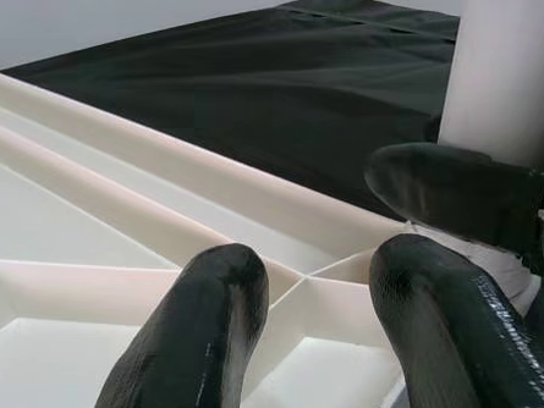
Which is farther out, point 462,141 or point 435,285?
Point 462,141.

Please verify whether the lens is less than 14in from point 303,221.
Yes.

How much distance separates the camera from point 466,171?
5.4in.

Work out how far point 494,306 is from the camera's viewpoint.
2.6in.

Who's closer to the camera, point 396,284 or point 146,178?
Point 396,284.

